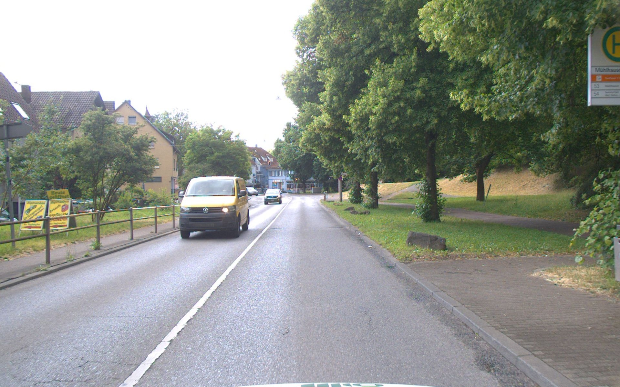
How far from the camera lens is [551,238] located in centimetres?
1345

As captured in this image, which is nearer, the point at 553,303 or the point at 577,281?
the point at 553,303

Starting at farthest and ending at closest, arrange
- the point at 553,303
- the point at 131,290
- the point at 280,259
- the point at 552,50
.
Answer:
the point at 280,259 → the point at 131,290 → the point at 552,50 → the point at 553,303

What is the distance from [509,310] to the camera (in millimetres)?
6411

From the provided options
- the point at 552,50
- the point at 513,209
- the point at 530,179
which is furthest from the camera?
the point at 530,179

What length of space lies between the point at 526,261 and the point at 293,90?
24336mm

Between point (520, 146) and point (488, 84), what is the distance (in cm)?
574

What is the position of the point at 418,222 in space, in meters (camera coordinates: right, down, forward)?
(4.05, 1.19, 20.42)

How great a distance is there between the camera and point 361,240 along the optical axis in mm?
15608

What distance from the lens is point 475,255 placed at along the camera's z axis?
431 inches

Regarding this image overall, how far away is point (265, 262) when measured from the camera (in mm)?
11122

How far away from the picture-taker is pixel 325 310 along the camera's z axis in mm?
6698

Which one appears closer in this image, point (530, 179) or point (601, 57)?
point (601, 57)

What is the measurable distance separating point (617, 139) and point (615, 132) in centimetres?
36

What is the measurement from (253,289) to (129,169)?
1592 centimetres

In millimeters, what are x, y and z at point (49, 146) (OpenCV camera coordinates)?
(-10071, -1604, 19804)

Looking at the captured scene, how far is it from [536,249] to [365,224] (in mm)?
8233

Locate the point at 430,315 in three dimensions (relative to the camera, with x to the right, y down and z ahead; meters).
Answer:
(1.46, 1.51, 6.57)

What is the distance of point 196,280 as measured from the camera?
29.3 feet

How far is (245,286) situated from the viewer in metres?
8.34

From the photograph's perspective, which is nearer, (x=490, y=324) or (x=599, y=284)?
(x=490, y=324)

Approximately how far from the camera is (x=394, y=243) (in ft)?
42.9

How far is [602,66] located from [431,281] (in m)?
3.89
